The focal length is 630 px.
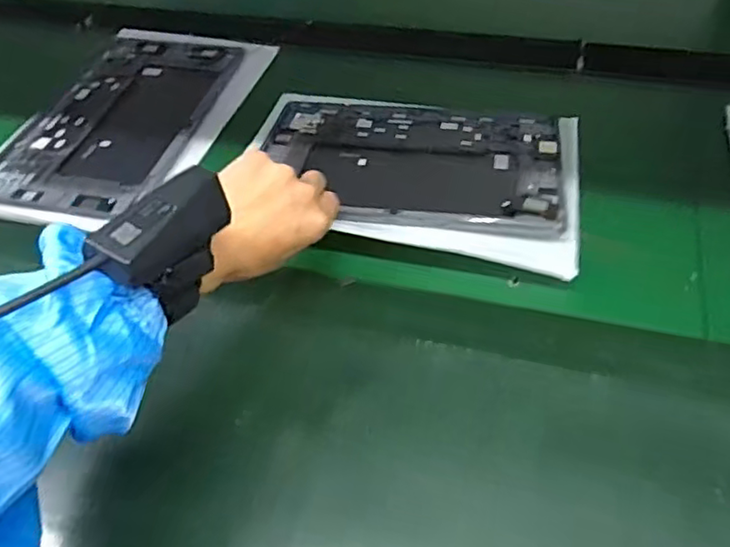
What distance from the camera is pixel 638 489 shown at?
1.183 ft

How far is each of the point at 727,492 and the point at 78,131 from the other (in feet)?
1.988

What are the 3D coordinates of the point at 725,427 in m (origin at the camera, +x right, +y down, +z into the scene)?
(0.215, 0.090, 0.378)

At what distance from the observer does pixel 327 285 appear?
46.6 centimetres

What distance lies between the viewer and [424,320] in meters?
0.442

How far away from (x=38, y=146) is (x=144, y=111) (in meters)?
0.102

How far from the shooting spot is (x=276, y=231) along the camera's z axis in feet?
1.304

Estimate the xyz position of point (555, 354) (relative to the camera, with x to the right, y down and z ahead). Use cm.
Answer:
(12.3, 5.1, 41.0)

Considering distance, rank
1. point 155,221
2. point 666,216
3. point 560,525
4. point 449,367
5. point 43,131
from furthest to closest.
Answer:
1. point 43,131
2. point 666,216
3. point 449,367
4. point 560,525
5. point 155,221

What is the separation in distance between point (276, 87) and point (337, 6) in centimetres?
56.0

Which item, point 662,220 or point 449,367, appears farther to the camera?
point 662,220

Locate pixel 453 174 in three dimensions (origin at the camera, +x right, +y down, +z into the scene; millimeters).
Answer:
(73, -83, 511)

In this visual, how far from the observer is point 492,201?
479 millimetres

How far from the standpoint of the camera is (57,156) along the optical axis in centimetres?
60.1

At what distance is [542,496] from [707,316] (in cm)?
18.2

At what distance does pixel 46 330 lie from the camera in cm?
27.8

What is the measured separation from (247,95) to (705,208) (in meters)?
0.434

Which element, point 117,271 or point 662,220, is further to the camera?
point 662,220

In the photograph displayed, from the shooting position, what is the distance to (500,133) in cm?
55.0

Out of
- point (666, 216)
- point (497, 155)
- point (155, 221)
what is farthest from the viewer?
point (497, 155)

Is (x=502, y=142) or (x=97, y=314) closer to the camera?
(x=97, y=314)

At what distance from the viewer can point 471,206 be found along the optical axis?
18.82 inches

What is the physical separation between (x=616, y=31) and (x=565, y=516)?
0.791m
